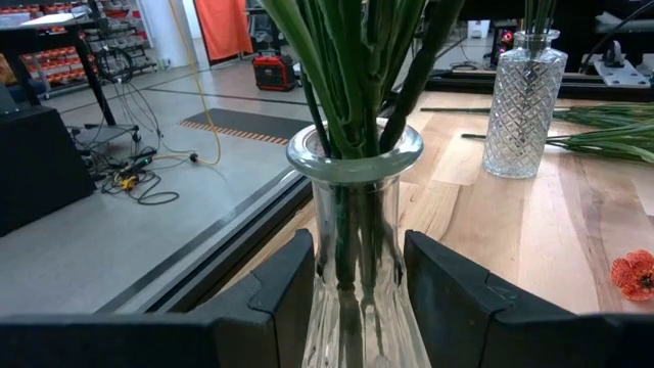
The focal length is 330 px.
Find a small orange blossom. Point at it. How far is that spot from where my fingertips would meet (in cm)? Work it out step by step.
Where the fingertips would meet: at (360, 244), depth ≈ 11.0 cm
Small orange blossom: at (633, 275), depth ≈ 20.8 cm
Forward = object depth - fingertip depth = 20.8 - 11.0 = 9.8 cm
Right of the fingertips ≈ 18.2 cm
Down from the fingertips ≈ 3.7 cm
Distance = √(forward² + right² + down²) = √(9.8² + 18.2² + 3.7²) = 21.0 cm
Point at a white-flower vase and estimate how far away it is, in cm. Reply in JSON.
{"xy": [356, 194], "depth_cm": 8.3}
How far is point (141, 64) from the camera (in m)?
4.97
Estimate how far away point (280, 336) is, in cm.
6.3
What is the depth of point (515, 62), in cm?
28.9
